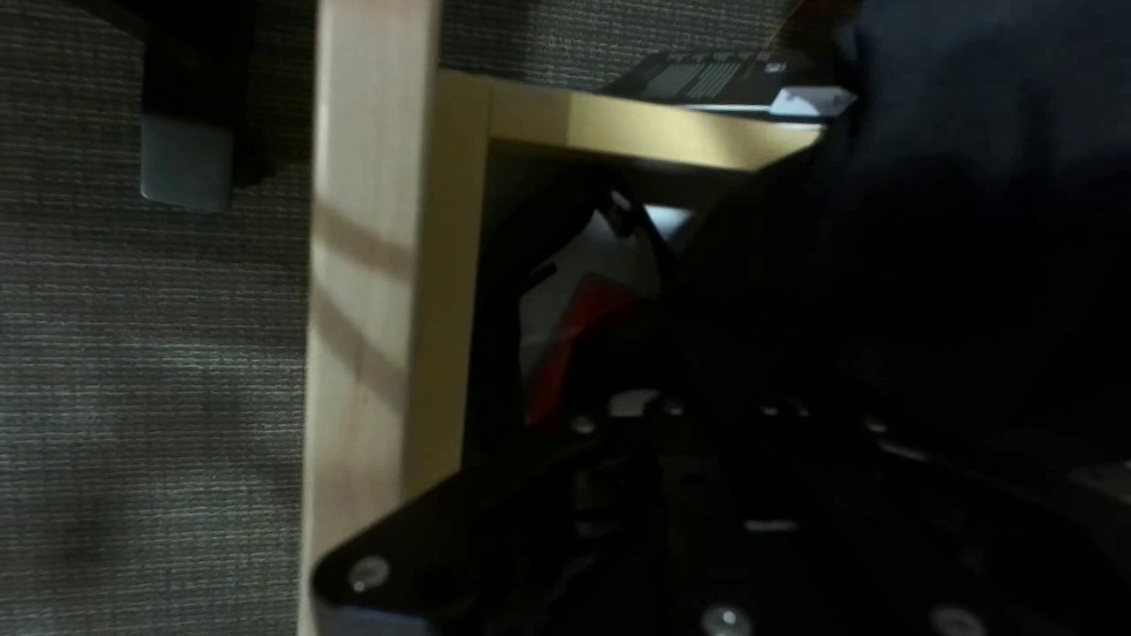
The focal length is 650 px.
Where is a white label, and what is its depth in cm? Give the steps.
Pixel: (802, 100)
Opposite edges: (774, 101), (854, 101)
Span in pixels = 854 − 774 = 80 px
Real span ≈ 1.8 cm
Depth = focal length × real span ÷ span in pixels = 650 × 1.8 ÷ 80 = 14.6 cm
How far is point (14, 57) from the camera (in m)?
0.642
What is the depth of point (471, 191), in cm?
14.2
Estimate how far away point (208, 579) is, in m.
0.793
